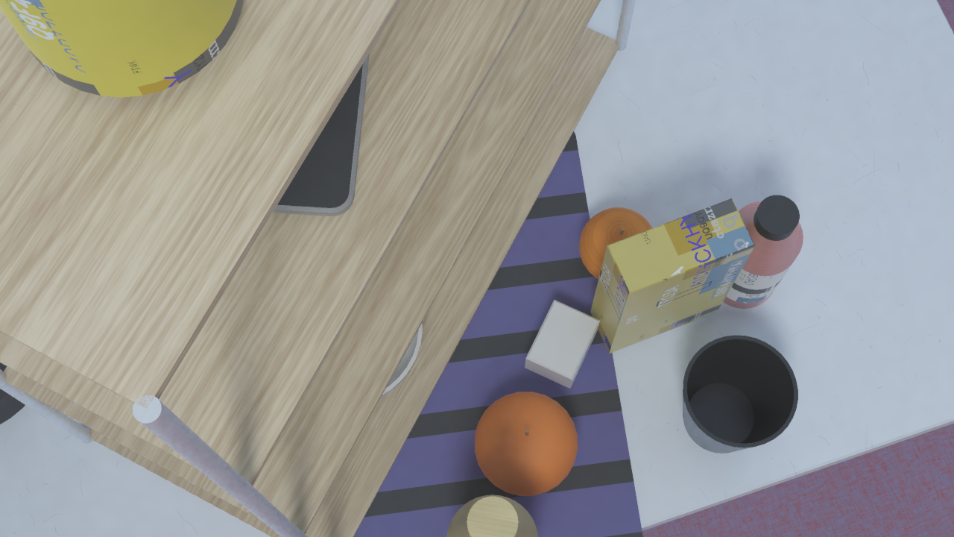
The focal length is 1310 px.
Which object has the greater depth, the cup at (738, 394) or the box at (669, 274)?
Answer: It would be the cup.
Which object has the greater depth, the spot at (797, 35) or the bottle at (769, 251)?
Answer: It would be the spot at (797, 35).
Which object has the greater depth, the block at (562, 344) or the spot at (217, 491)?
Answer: It would be the block at (562, 344).
